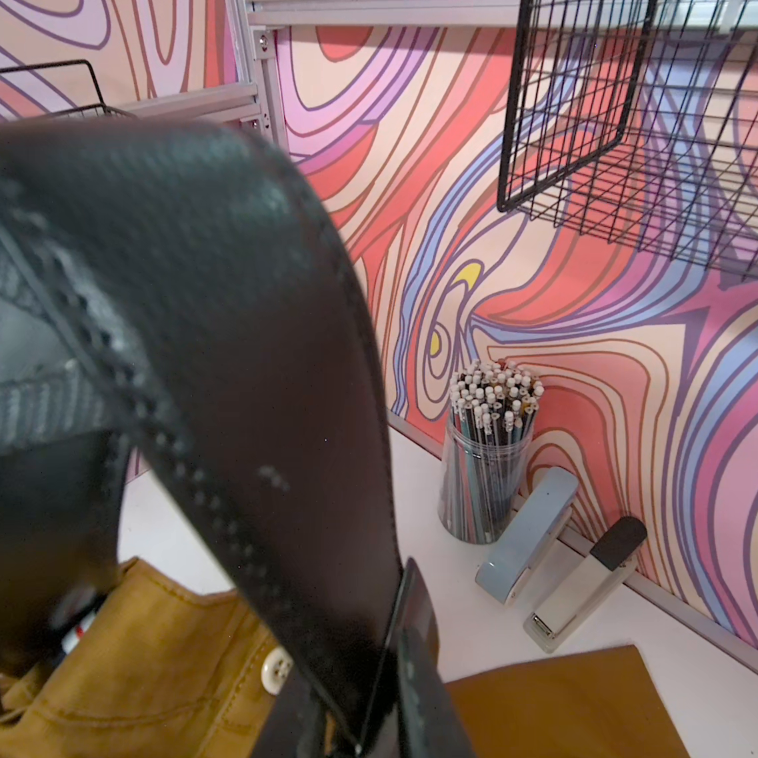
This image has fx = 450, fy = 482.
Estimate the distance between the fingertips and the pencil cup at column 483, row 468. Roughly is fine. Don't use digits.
three hundred sixty-eight millimetres
